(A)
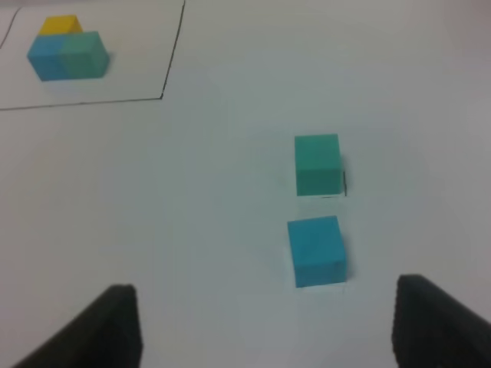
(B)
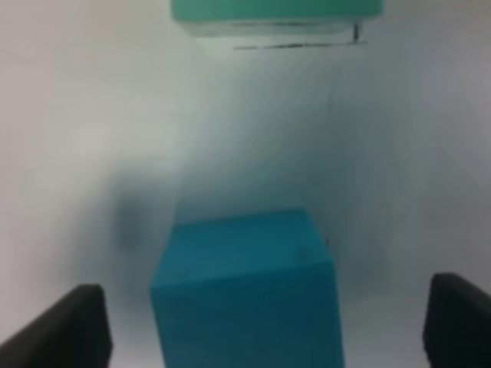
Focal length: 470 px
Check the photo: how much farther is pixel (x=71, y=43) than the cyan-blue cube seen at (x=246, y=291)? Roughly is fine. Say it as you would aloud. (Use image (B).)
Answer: twenty-four millimetres
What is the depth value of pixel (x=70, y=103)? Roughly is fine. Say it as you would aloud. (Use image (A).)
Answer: five hundred sixty-two millimetres
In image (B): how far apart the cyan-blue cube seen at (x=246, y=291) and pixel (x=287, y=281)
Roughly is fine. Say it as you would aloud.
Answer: nine millimetres
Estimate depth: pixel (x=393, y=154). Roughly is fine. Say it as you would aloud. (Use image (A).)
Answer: four hundred fifty-nine millimetres
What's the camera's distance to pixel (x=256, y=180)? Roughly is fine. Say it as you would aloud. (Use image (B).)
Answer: one hundred thirty-seven millimetres
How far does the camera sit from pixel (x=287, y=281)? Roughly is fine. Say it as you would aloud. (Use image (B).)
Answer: one hundred three millimetres
